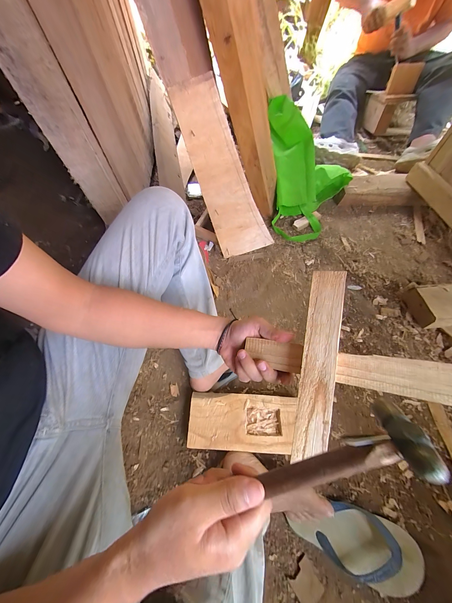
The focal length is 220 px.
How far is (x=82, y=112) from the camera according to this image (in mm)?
524

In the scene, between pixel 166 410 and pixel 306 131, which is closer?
pixel 166 410

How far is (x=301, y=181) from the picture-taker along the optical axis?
33.46 inches

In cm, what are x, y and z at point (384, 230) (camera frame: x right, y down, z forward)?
(62.9, -28.0, 87.1)

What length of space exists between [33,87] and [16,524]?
2.430 ft

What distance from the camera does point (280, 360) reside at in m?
0.299

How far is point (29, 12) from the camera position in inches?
15.54

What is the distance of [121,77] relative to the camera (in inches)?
29.59

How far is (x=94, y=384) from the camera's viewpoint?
1.051 ft

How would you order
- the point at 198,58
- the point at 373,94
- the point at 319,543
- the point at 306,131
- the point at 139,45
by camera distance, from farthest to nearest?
the point at 373,94 → the point at 139,45 → the point at 306,131 → the point at 198,58 → the point at 319,543

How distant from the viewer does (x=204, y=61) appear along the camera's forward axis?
0.559 metres

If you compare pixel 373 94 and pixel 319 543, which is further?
pixel 373 94

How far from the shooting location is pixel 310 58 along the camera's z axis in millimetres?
1700

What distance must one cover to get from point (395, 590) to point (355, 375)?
0.464 meters

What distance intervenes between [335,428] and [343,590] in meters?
0.261

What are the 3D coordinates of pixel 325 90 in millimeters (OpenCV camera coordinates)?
(700, -1481, 1545)

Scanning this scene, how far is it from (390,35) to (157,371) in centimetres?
211.4

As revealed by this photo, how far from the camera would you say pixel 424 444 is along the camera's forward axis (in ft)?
0.453

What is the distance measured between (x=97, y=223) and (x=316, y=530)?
112.1 centimetres

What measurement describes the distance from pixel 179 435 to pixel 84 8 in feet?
3.595

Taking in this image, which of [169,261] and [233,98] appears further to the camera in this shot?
[233,98]

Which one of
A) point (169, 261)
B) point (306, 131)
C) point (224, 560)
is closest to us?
point (224, 560)

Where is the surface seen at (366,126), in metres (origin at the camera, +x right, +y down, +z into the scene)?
(0.833, -1.038, 1.300)
